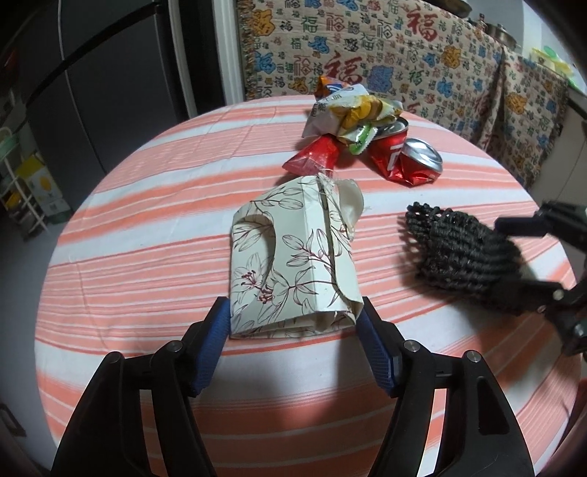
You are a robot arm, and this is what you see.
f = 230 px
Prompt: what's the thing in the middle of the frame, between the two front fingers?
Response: It's a folded white piece with a leafy print, likely a paper carton.

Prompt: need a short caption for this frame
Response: Gripper at a table with scattered packaging

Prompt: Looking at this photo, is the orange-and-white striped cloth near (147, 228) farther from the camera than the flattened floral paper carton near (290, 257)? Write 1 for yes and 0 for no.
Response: 1

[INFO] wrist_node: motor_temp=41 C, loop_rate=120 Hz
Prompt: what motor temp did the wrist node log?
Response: It logged 41 C.

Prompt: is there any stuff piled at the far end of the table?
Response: Yes, there's a small pile of wrappers and a can there.

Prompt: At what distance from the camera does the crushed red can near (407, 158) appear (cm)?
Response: 17.8 cm.

